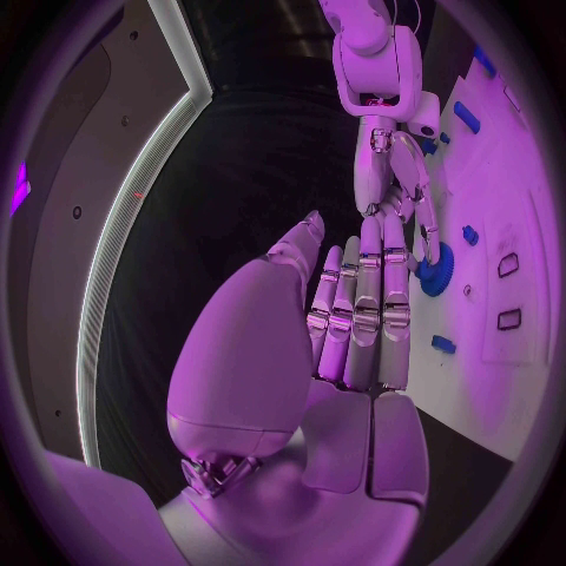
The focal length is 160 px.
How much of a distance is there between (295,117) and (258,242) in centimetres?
71.2

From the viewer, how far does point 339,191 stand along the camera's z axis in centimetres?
63.1

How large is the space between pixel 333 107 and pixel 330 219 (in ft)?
2.337

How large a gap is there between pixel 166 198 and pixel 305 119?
969 millimetres

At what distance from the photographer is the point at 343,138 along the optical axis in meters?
0.686

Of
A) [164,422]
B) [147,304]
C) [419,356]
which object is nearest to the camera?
[419,356]

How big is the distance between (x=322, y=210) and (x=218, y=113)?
3.822 ft

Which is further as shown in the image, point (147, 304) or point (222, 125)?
point (222, 125)

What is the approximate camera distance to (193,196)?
76.9 cm

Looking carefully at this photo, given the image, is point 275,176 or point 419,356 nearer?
point 419,356

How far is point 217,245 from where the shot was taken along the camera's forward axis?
2.216 ft

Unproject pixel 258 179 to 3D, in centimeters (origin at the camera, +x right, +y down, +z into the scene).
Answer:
(-13.7, -40.6, 71.2)

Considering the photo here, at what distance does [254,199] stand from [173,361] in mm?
713

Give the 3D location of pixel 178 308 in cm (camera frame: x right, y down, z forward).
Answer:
(-51.0, 9.4, 64.7)

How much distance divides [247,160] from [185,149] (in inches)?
25.84

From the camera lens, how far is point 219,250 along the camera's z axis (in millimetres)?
669

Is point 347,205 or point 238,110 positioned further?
point 238,110

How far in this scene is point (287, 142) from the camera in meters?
0.736

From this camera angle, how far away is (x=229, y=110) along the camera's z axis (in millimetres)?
930

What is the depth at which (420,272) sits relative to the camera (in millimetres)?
183

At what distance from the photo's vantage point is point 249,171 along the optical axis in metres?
0.733

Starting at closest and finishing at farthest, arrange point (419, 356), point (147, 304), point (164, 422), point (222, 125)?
point (419, 356) < point (164, 422) < point (147, 304) < point (222, 125)

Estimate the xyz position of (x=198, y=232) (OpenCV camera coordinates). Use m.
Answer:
(-0.439, -0.202, 0.708)
